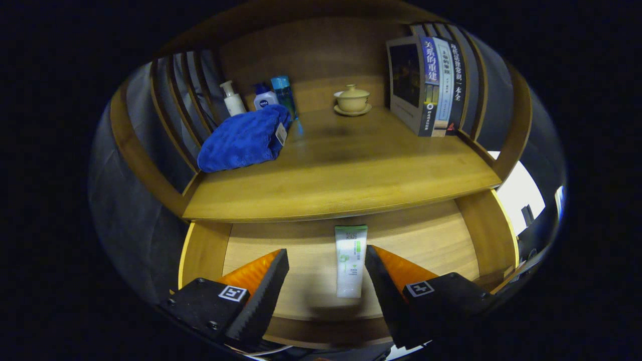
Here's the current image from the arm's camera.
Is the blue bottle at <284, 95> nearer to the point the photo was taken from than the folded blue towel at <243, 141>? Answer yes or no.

No.

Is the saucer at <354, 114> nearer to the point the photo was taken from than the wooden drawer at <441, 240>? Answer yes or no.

No.

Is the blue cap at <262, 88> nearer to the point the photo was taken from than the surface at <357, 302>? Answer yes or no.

No.

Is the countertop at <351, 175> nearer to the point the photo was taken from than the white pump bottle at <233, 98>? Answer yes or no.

Yes.

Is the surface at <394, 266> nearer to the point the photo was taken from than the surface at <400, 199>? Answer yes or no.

Yes.

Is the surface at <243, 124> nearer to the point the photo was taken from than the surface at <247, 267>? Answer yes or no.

No.

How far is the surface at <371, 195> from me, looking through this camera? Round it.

0.18 m.

